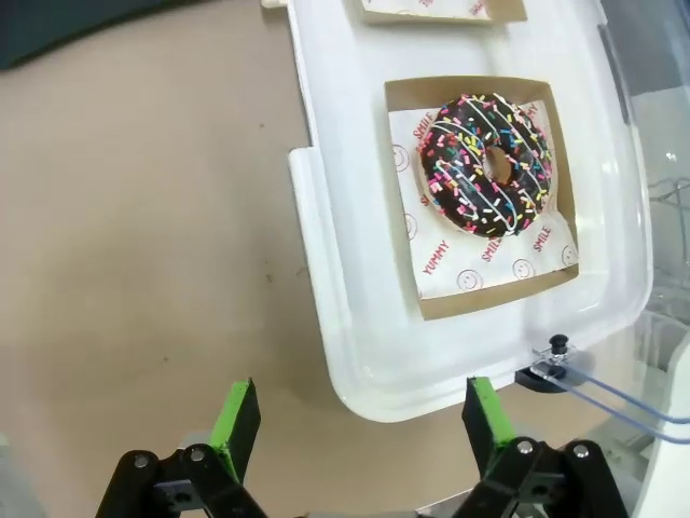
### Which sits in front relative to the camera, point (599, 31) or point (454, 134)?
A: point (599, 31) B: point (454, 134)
B

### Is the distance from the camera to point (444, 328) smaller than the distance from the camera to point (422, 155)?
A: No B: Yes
A

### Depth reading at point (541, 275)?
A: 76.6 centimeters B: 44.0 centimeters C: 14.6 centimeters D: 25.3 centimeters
D

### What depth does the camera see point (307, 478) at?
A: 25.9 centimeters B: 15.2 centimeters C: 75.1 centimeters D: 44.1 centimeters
A

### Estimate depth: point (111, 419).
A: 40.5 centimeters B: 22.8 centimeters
B

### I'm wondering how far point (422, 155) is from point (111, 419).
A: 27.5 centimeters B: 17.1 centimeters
A

